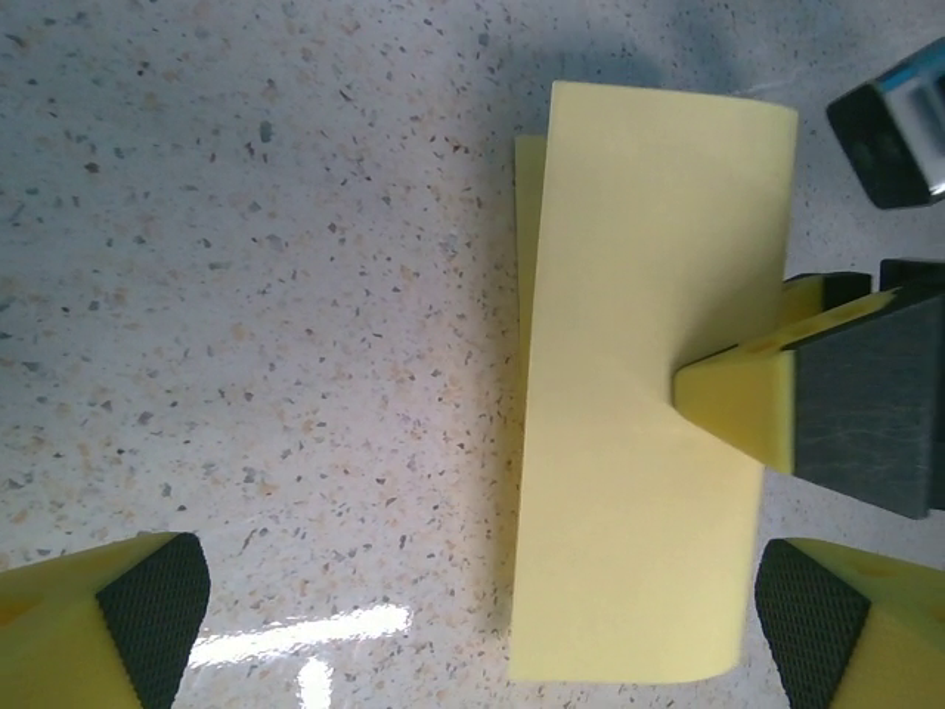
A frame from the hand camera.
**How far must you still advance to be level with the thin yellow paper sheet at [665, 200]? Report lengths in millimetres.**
112 mm along the approach axis.

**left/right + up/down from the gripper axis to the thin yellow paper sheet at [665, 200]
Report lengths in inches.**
To line the gripper up with the thin yellow paper sheet at [665, 200] in its own frame, it should move 2.2 in to the right and 1.4 in up.

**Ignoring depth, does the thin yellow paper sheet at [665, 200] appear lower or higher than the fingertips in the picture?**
In the picture, the thin yellow paper sheet at [665, 200] appears higher than the fingertips.

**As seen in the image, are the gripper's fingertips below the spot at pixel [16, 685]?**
No.

